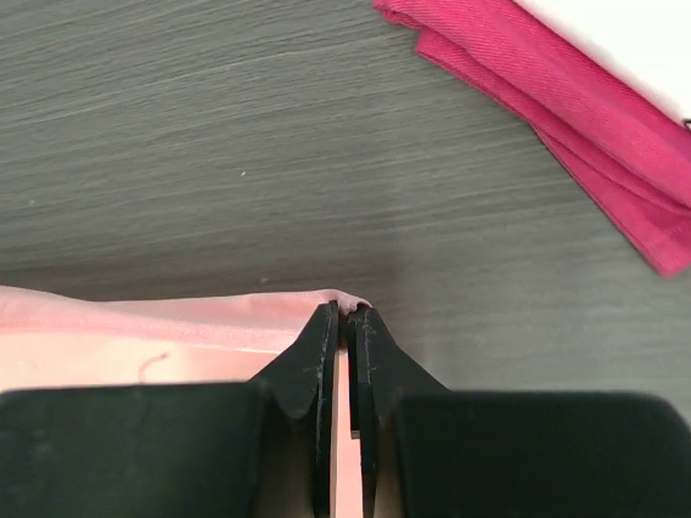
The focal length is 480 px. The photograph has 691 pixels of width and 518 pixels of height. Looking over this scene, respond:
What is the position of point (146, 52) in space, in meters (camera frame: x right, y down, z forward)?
(-0.125, -0.130, 0.301)

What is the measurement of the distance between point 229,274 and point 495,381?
0.16 metres

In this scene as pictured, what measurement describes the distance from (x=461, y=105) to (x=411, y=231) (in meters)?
0.07

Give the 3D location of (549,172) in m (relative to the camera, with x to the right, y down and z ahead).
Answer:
(0.105, -0.045, 0.242)

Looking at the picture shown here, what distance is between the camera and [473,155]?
25.1cm

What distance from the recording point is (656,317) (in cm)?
22.8

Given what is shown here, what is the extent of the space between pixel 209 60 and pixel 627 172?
240 mm

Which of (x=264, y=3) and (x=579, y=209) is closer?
(x=579, y=209)

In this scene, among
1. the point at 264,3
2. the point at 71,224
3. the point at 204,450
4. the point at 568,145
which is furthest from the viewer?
the point at 71,224

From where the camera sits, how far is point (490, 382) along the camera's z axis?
246mm

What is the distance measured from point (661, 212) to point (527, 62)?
0.310ft

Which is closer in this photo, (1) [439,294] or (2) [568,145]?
(2) [568,145]

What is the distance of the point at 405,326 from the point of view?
10.15 inches

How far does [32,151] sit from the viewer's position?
0.32 metres

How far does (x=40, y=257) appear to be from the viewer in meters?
0.32

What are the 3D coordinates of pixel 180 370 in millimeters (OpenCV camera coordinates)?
(-96, 65, 280)

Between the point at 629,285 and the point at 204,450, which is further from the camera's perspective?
the point at 629,285

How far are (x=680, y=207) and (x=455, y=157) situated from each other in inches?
4.23

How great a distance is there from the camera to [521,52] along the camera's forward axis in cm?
21.2

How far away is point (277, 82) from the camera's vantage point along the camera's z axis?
0.28 m

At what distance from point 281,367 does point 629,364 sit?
20.8 cm

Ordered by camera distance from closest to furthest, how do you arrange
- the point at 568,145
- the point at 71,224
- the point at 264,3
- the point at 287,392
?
the point at 287,392
the point at 568,145
the point at 264,3
the point at 71,224

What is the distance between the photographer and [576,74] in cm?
20.9
